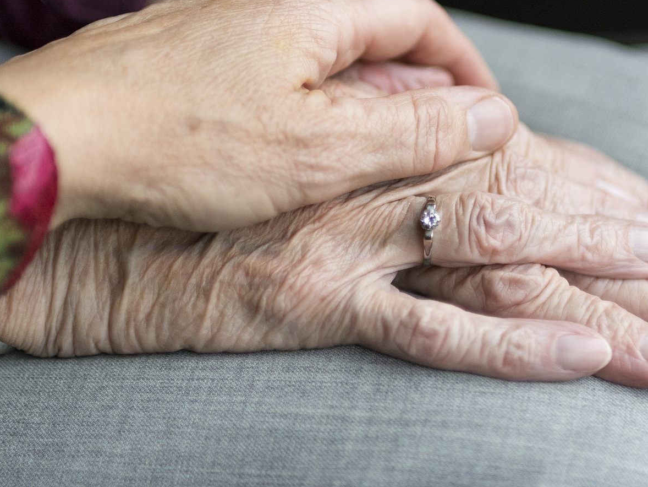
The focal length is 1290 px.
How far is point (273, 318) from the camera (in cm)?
35.3
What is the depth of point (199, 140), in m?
0.34
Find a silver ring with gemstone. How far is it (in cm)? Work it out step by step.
Position in the image: (429, 225)
Edges: (426, 264), (431, 196)
Size in pixels = √((431 − 426)² + (264 − 196)²) = 68 px
Actual size ≈ 1.9 cm
Distance = focal length × actual size ÷ size in pixels = 1290 × 1.9 ÷ 68 = 36.0 cm
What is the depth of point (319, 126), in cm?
35.0
